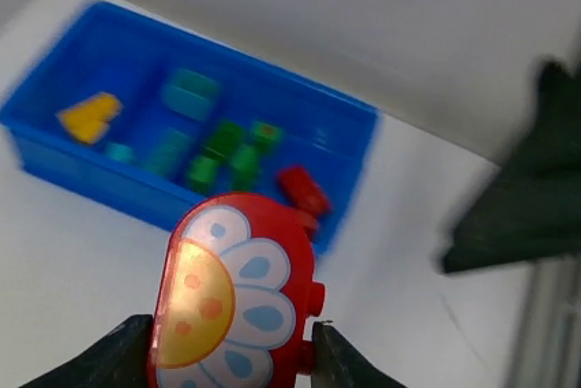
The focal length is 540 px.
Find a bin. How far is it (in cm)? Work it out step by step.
Location: (48, 146)
Opposite edges: (26, 72), (351, 199)
Apparent span = √((351 - 26)² + (199 - 72)²) = 349 px
Physical span ≈ 34.8 cm
Depth = focal length · physical span / apparent span = 540 · 34.8 / 349 = 53.8 cm
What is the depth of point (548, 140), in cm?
17.6
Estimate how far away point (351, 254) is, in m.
0.584
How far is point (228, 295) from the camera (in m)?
0.133
